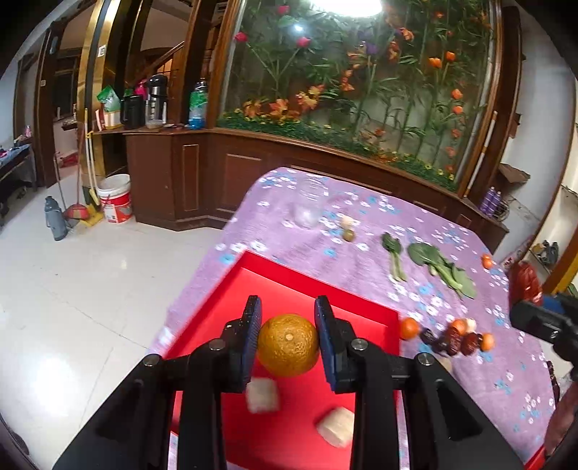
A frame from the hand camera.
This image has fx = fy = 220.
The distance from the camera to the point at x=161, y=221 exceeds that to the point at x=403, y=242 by 96 centimeters.
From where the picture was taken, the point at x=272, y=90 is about 111 centimeters away.
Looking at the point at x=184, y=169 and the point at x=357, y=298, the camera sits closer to the point at x=357, y=298.
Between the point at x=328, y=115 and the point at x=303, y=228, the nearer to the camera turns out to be the point at x=303, y=228.
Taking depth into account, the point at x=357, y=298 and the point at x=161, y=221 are 159 centimeters apart.
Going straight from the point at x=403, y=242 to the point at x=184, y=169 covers 132 centimeters.
